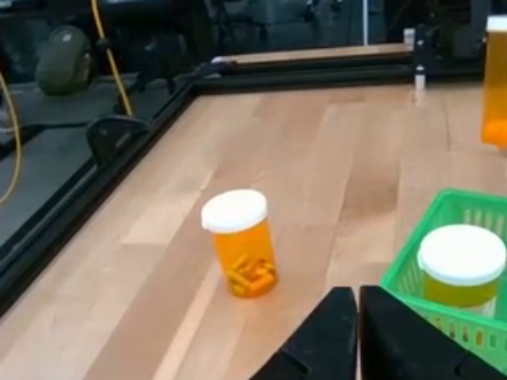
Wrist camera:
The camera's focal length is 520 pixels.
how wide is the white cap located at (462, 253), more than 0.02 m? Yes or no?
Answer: yes
